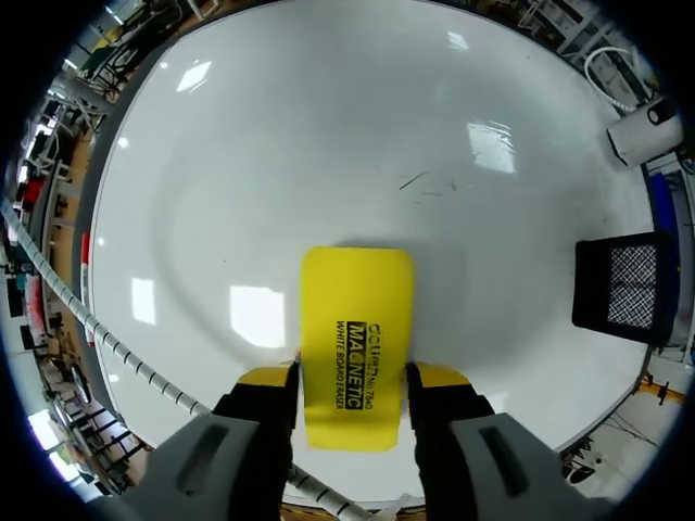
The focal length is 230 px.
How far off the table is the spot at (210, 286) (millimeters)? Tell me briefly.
Relative to the table, the height of the spot at (210, 286) is 0mm.
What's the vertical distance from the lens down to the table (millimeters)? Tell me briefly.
The lens's height over the table is 123mm.
